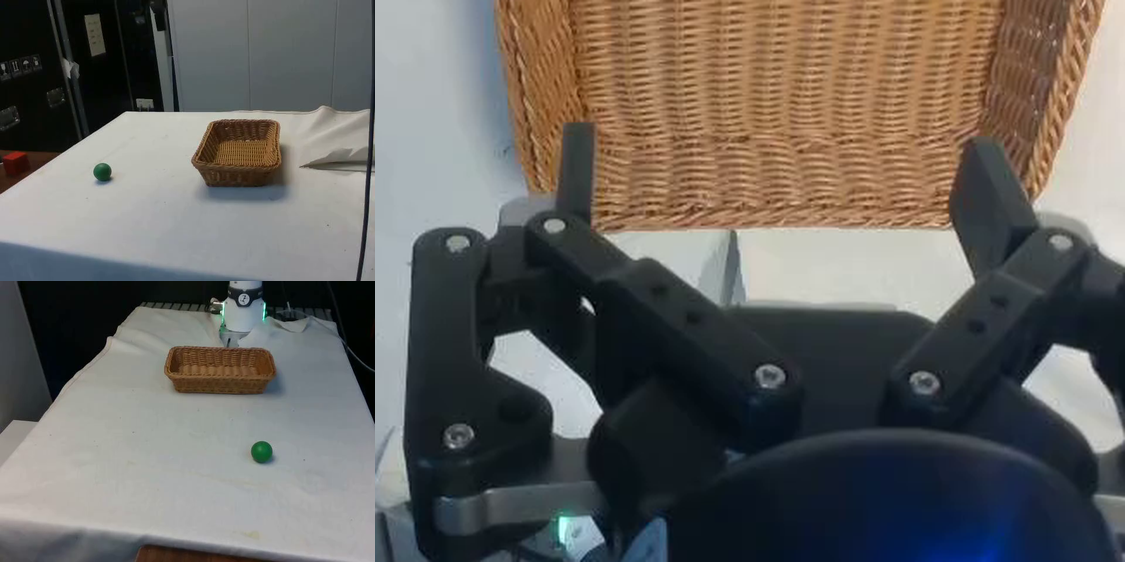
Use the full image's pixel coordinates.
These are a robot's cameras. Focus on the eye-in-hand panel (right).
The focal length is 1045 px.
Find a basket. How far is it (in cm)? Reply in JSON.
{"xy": [801, 59], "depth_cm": 59.5}
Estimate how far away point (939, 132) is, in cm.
62.8
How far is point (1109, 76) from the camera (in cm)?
61.5
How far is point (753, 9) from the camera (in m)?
0.57
